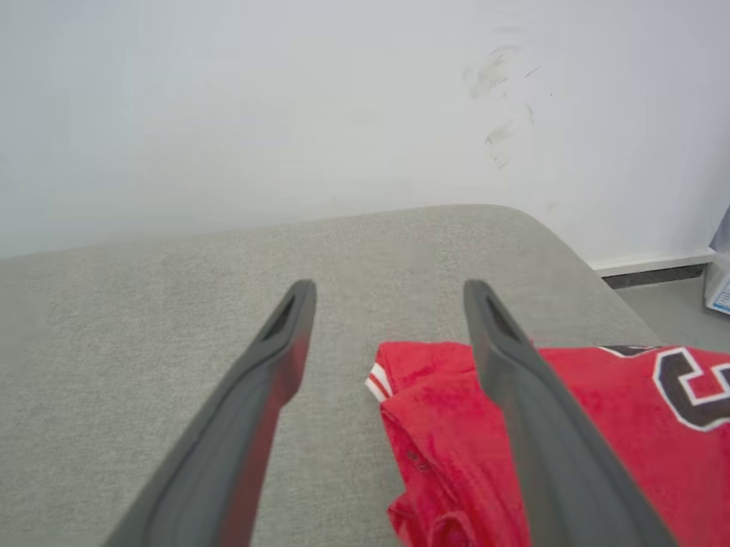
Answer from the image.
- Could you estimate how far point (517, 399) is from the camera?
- 0.073 meters
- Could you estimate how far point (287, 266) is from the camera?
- 0.353 meters
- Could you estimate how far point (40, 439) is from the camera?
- 0.222 meters
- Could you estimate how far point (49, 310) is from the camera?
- 0.324 meters
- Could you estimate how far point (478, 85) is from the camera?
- 0.533 meters
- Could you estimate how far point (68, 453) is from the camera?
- 0.214 meters
